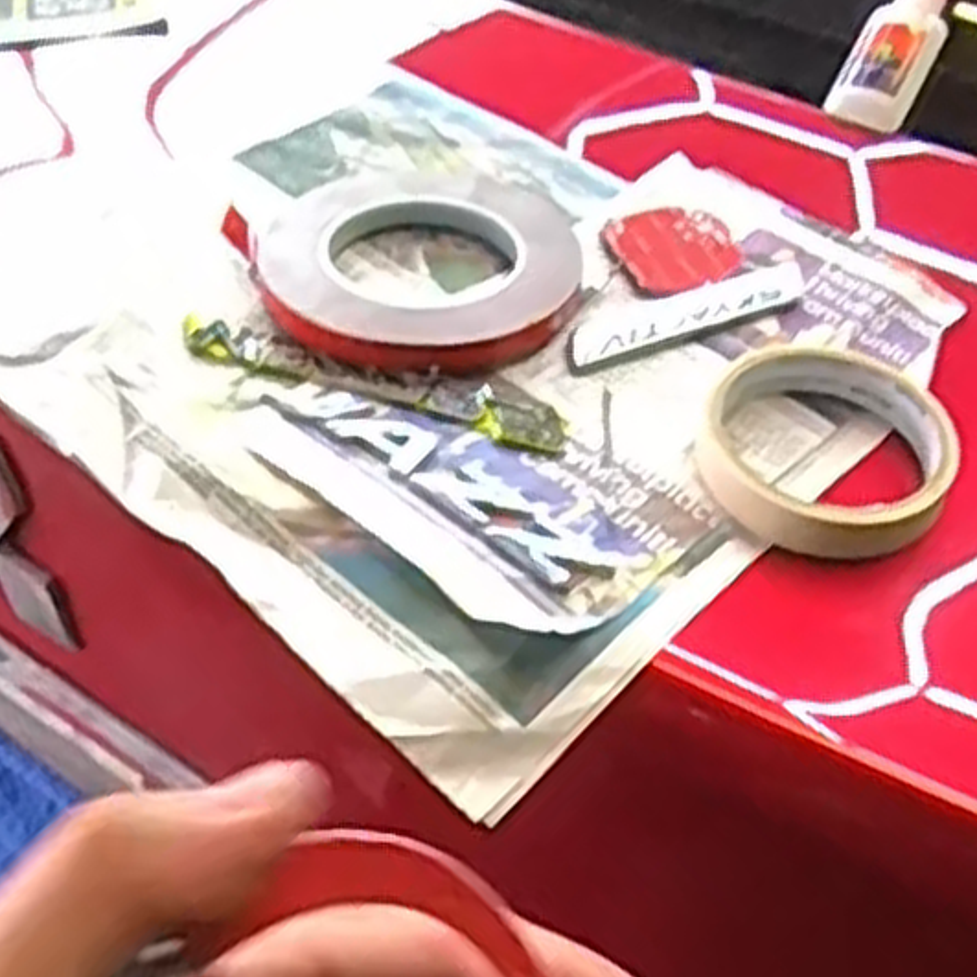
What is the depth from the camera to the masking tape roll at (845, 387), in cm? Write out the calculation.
Edges: (694, 452), (960, 452)
True size across the view ~ 9.2 cm
Apparent size = 960 - 694 = 266 px
Focal length ~ 1390 px
Distance = focal length * true size / apparent size = 1390 * 9.2 / 266 = 48.1 cm
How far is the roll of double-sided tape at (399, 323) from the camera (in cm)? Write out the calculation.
Edges: (227, 239), (578, 239)
True size across the view ~ 13.8 cm
Apparent size = 578 - 227 = 351 px
Distance = focal length * true size / apparent size = 1390 * 13.8 / 351 = 54.6 cm
